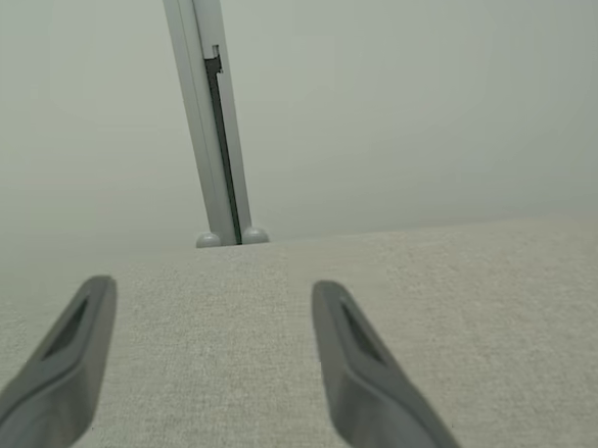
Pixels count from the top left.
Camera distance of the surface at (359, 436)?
Approximately 80 millimetres
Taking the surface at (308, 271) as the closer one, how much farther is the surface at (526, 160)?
Approximately 320 millimetres
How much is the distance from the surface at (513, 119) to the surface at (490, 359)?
Approximately 482 millimetres
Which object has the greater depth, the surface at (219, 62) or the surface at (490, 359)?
The surface at (219, 62)
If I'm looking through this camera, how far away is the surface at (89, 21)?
Approximately 623 millimetres
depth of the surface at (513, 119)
Approximately 683 millimetres
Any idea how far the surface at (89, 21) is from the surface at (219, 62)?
Approximately 172 millimetres
